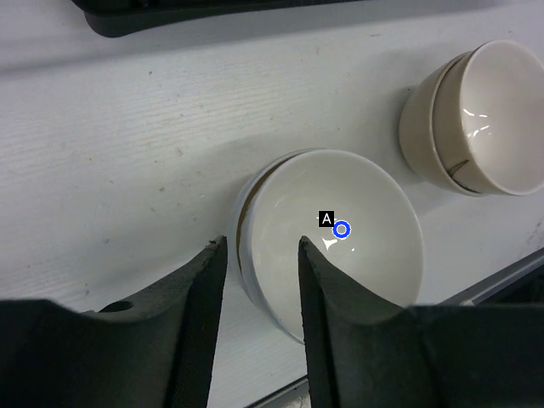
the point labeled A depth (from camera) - 237 mm
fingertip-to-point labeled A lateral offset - Right: 54 mm
